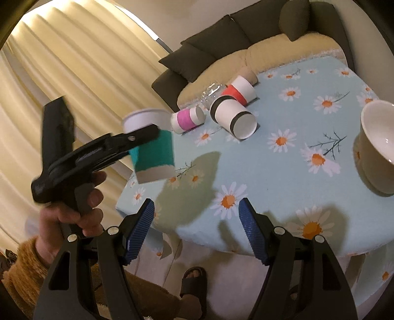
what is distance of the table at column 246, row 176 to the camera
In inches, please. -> ~9 in
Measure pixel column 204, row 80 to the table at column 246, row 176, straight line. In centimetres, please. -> ~86 cm
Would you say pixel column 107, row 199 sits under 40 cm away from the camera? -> no
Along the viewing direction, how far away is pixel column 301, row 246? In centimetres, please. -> ~6 cm
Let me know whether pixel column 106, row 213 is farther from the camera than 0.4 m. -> yes
